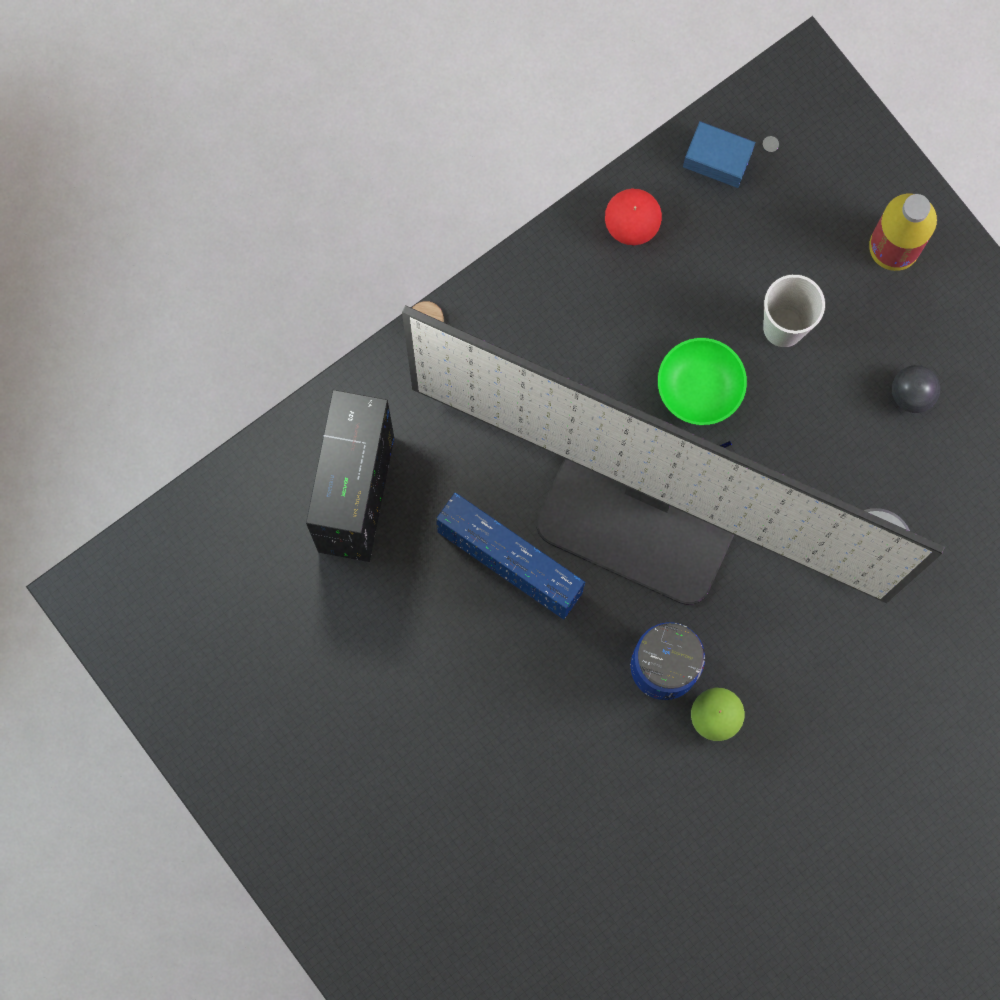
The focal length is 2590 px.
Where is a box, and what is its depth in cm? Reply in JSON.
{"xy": [351, 475], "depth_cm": 286.1}
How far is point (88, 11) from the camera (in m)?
4.019
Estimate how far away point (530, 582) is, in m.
2.956
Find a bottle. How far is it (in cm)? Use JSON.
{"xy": [903, 231], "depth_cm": 299.7}
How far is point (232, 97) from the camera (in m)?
3.996
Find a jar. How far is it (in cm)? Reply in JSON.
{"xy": [667, 661], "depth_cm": 292.6}
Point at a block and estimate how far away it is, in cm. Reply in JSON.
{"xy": [718, 154], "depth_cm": 310.5}
